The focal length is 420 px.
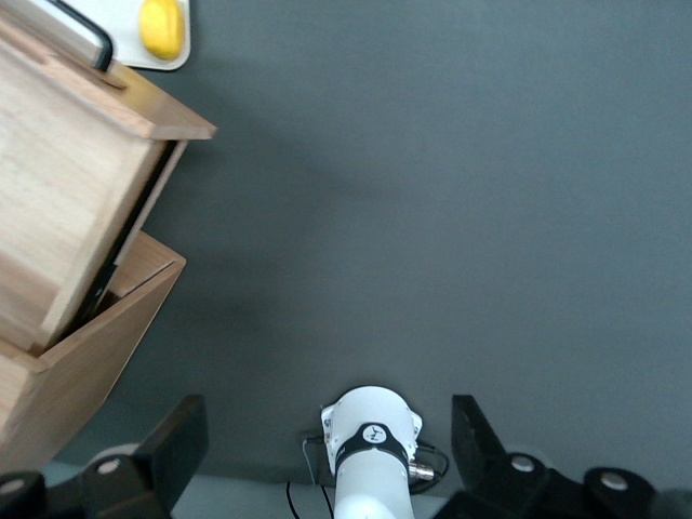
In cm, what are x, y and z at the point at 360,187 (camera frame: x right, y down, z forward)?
(1.5, -11.4, 65.6)

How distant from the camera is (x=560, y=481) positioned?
97 mm

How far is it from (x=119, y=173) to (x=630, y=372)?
33.95 inches

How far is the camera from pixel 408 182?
653 millimetres

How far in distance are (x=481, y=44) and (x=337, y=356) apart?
54.9cm

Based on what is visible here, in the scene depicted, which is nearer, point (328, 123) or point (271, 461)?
point (328, 123)

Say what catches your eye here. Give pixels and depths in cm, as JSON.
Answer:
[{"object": "drawer", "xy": [65, 184], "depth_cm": 36.1}]

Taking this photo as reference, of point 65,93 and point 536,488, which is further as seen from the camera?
point 65,93

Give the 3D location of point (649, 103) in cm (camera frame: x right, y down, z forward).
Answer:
(44.4, -23.4, 61.3)

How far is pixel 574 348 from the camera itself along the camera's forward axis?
0.741 meters

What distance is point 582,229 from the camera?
26.53 inches

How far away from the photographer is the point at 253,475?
835mm

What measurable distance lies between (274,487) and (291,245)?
1.690 feet

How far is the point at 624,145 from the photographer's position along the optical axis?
633 mm

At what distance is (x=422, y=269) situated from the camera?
69.8 cm

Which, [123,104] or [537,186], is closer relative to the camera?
[123,104]

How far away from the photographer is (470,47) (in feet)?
1.944

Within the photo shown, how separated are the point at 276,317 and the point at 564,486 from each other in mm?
657
